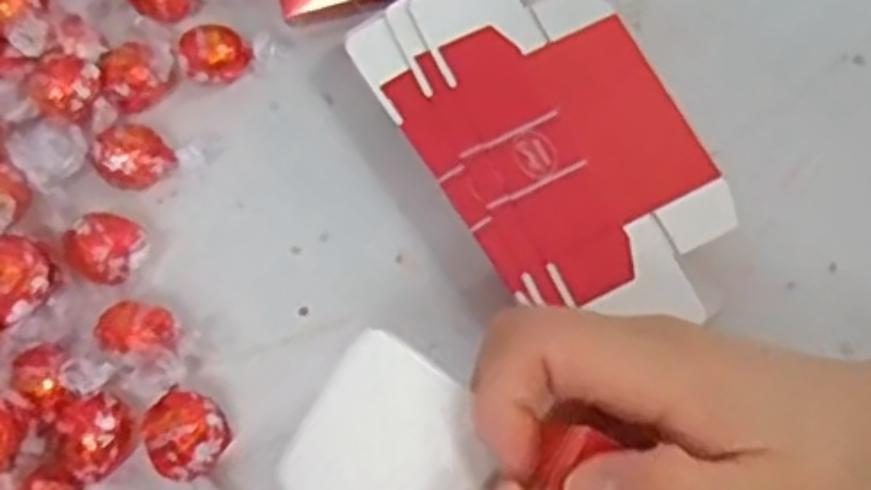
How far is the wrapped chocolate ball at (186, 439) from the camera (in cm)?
38.1
